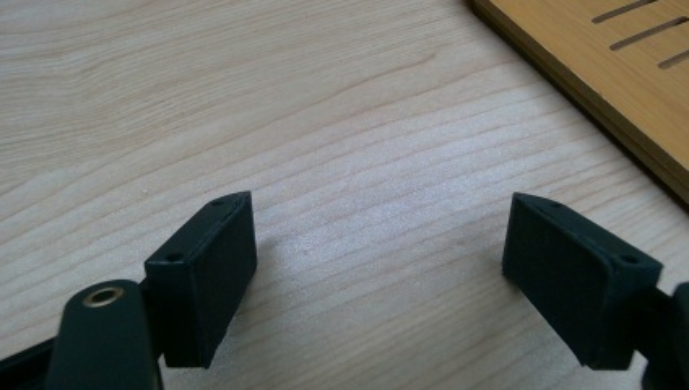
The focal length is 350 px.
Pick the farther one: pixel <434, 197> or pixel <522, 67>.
pixel <522, 67>
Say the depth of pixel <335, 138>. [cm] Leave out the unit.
12.4
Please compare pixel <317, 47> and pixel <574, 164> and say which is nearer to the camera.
pixel <574, 164>
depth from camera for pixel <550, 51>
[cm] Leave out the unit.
13.2
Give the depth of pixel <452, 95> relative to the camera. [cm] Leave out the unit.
13.4
